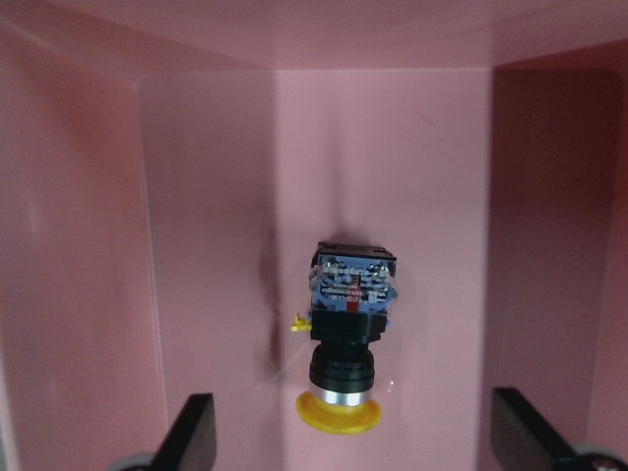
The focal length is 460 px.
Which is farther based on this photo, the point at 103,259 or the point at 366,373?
the point at 366,373

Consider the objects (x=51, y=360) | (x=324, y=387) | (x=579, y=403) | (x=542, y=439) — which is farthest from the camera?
(x=579, y=403)

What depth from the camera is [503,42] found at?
0.169 metres

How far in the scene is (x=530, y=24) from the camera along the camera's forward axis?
0.150 meters

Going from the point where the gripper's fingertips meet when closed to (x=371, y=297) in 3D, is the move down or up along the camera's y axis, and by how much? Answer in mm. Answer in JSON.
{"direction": "up", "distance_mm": 33}

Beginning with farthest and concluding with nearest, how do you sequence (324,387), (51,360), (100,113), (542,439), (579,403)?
1. (579,403)
2. (324,387)
3. (100,113)
4. (51,360)
5. (542,439)

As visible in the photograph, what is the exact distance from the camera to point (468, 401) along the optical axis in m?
0.230

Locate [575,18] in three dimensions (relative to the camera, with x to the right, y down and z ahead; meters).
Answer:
(0.083, -0.070, 0.145)

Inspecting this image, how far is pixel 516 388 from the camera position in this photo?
22.8 centimetres

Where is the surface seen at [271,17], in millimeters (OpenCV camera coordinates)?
(-13, -67, 138)

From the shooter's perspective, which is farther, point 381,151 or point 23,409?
point 381,151

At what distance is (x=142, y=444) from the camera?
202 mm

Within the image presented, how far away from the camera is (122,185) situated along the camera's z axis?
0.606 feet

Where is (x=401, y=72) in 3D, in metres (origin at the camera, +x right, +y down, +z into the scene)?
(0.038, -0.072, 0.199)

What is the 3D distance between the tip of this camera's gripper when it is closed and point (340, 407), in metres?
0.037

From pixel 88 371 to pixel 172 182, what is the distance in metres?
0.085

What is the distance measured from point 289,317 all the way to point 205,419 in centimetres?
8.6

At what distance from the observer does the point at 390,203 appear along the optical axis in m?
0.210

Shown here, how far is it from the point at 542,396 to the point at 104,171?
229 millimetres

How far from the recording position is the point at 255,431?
22.8 centimetres

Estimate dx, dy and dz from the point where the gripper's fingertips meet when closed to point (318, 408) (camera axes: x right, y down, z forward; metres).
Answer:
(-0.011, 0.016, 0.036)

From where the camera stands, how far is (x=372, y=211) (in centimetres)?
21.0

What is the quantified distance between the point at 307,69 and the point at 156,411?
0.172 m

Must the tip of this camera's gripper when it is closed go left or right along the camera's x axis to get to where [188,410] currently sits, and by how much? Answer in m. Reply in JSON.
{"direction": "left", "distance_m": 0.049}

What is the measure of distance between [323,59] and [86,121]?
92 mm

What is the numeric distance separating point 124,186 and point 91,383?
76 millimetres

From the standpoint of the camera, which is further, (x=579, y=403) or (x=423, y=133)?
(x=579, y=403)
